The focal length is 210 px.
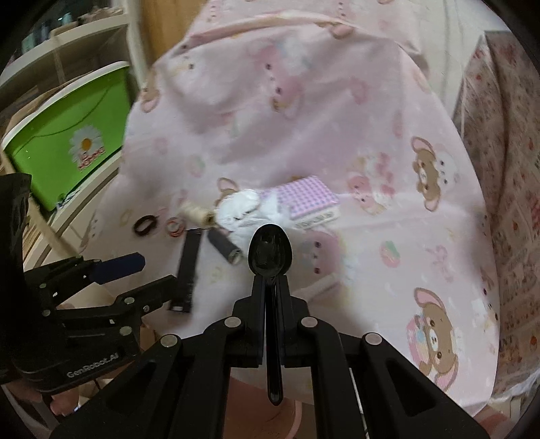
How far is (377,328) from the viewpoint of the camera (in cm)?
13.2

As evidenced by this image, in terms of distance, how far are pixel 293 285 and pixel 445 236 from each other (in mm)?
187

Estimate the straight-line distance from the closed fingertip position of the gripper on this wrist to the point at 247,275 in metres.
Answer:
0.058

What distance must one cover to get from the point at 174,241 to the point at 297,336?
19.5 centimetres

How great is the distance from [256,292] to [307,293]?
7.6 centimetres

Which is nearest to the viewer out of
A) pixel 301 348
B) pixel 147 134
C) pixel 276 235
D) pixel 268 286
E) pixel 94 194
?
pixel 301 348

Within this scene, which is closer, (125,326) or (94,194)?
(125,326)

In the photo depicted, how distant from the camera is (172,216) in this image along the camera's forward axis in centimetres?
25.5

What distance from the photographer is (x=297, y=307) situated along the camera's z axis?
0.092 metres

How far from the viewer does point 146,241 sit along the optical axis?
0.753 ft

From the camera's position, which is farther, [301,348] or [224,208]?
[224,208]

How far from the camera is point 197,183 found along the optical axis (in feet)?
0.894

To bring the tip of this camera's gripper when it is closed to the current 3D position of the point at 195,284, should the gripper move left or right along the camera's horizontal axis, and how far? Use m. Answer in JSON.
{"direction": "left", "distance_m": 0.071}

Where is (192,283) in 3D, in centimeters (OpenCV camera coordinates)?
(-7.3, 5.2, 18.1)

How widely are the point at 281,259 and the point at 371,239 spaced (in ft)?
0.374

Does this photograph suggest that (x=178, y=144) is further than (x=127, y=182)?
No

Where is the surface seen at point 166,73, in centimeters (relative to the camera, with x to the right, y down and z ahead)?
(-13.0, -19.4, 18.3)

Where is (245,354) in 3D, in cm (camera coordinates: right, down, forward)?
(-0.9, 4.6, 6.6)

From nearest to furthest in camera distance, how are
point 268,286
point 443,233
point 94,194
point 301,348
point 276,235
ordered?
point 301,348 → point 268,286 → point 276,235 → point 443,233 → point 94,194

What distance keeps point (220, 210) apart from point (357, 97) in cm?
18.8

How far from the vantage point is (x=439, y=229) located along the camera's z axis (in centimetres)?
18.4

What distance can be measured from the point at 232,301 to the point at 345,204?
0.531 feet

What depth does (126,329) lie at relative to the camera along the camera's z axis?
77mm

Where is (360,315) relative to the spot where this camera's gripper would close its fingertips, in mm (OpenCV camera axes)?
(70, 33, 13)

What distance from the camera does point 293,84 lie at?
0.160 meters

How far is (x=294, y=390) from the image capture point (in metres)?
0.111

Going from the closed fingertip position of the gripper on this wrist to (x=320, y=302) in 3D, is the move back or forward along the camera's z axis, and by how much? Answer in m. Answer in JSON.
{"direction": "forward", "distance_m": 0.027}
